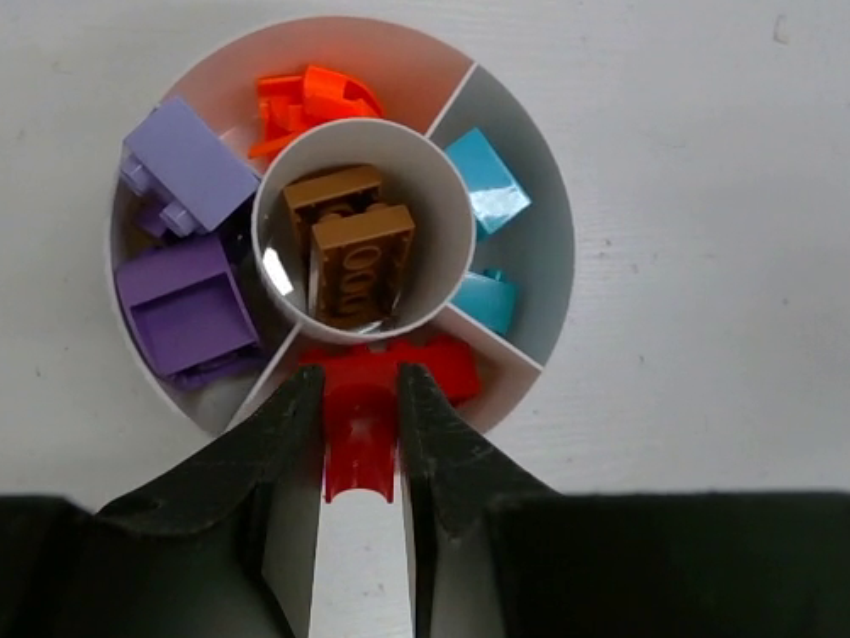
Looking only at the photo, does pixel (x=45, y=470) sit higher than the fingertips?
no

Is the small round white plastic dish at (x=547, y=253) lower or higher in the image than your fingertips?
higher

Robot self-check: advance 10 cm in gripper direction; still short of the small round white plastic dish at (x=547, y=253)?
no

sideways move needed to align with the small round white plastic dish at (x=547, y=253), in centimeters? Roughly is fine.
right by 6

